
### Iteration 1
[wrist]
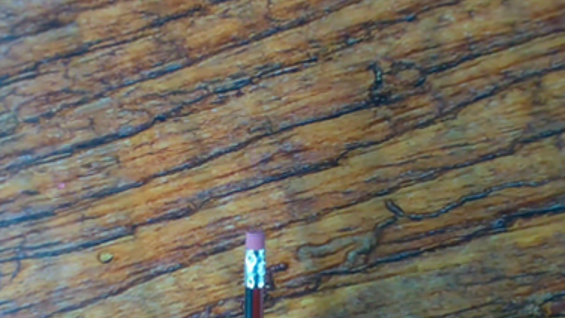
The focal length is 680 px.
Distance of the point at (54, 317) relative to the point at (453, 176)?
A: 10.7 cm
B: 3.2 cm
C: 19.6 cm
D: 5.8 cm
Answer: C

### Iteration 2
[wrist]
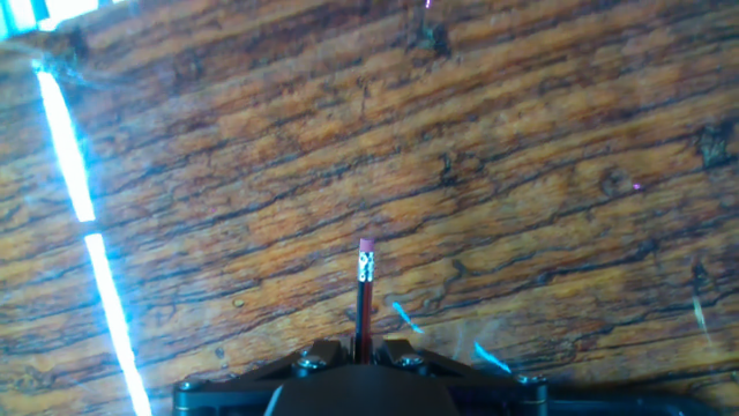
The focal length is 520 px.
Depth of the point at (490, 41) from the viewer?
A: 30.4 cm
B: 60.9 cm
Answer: A
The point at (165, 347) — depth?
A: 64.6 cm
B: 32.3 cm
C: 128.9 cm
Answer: B
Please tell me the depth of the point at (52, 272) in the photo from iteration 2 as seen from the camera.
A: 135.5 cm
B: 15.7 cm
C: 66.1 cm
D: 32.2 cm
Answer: D
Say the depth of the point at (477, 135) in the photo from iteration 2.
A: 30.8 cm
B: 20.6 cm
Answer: A
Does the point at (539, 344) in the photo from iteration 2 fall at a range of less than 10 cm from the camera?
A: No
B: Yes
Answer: A
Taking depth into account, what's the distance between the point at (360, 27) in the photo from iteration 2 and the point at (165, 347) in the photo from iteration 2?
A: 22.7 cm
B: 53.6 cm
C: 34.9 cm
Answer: A
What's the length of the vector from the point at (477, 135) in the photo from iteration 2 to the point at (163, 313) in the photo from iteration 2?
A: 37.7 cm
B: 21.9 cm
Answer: B
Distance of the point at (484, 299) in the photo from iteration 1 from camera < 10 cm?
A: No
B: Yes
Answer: A
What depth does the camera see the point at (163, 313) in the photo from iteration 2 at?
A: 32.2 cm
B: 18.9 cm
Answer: A
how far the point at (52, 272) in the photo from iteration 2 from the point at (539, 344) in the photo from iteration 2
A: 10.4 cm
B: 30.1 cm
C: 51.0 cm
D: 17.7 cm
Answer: B
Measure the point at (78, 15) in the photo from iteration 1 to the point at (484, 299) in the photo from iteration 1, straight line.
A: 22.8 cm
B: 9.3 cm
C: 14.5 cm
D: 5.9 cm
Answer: A
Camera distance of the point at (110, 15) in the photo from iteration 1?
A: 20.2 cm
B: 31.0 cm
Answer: B
